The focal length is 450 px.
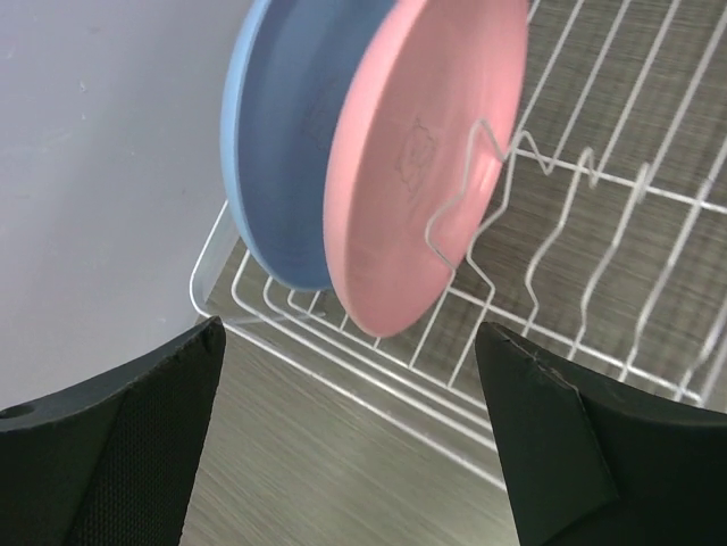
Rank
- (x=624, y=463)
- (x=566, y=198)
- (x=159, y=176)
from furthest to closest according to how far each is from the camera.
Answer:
(x=159, y=176)
(x=566, y=198)
(x=624, y=463)

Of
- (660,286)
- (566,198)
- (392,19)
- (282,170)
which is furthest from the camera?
(566,198)

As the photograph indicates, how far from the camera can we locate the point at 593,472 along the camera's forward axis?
3.05 inches

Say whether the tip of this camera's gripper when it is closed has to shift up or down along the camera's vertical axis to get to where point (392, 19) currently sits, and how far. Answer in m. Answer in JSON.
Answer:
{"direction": "up", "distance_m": 0.108}

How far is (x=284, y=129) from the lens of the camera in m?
0.220

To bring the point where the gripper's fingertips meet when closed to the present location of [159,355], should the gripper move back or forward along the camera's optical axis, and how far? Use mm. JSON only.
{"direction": "back", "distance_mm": 42}

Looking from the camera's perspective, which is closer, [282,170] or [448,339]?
[282,170]

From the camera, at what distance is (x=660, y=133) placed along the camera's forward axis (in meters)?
0.300

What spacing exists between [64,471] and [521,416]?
9.4cm

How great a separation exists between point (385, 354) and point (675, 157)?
240mm

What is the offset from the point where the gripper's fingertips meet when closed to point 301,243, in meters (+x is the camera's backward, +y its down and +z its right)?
(-0.106, -0.036, -0.033)

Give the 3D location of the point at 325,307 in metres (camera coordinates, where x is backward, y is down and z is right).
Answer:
(-0.363, 0.026, -0.032)

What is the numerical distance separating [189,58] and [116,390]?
1.009 feet

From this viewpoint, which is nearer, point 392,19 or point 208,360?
point 208,360

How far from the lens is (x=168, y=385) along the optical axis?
4.04 inches

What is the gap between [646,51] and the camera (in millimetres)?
311

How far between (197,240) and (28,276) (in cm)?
13.5

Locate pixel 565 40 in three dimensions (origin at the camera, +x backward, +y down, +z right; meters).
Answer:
(-0.331, -0.176, 0.150)

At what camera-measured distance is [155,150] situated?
0.329 m

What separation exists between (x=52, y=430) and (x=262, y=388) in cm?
31.8

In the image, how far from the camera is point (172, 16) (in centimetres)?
29.9

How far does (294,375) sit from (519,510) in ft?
0.888

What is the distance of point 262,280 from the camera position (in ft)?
1.287

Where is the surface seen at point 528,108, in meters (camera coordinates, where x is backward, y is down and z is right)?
(-0.328, -0.123, 0.121)

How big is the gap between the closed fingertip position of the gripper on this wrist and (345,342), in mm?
207

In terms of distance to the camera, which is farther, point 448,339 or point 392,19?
point 448,339

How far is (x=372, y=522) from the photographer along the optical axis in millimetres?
322
